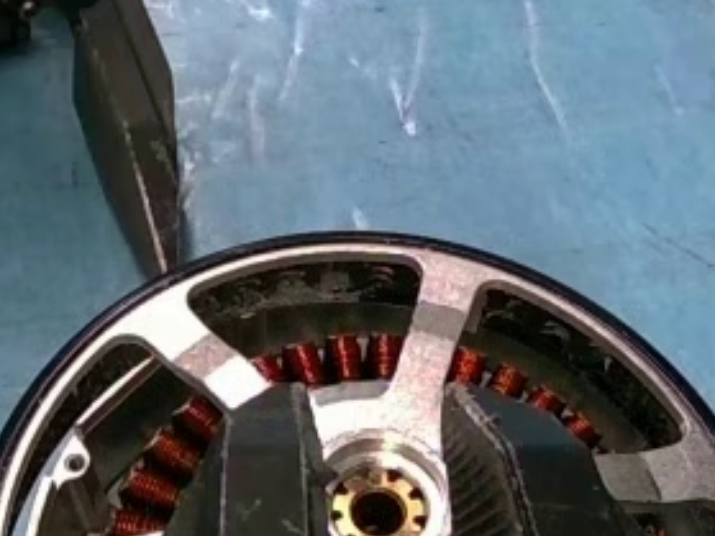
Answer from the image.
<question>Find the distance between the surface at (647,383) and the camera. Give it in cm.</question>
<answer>10.8</answer>
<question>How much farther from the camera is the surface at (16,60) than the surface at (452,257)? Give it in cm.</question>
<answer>10.7</answer>
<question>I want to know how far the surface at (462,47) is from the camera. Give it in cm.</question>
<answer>23.3</answer>
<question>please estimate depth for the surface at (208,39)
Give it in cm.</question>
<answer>22.9</answer>
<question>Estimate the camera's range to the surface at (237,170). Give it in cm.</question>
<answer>20.6</answer>
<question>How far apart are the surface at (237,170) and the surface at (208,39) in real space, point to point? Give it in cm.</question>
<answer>4.1</answer>
